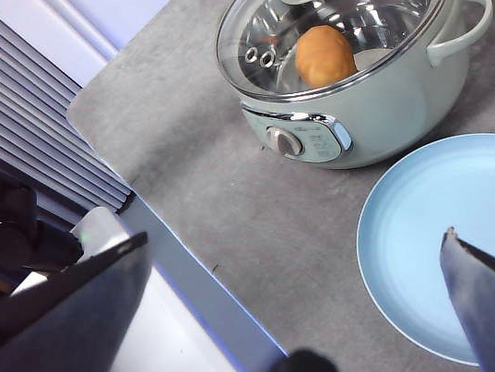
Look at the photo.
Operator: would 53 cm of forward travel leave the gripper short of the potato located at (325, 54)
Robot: Nope.
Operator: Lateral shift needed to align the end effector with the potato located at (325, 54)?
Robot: 1.1 in right.
